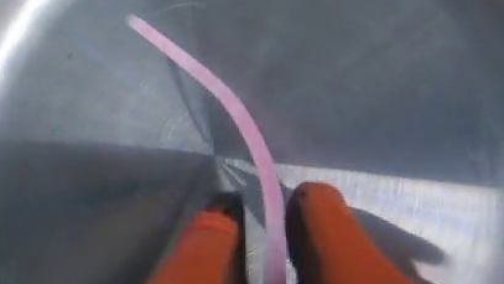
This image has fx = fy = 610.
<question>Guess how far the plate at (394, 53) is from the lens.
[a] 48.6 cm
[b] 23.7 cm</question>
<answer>b</answer>
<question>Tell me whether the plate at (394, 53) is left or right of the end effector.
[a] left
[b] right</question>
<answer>b</answer>
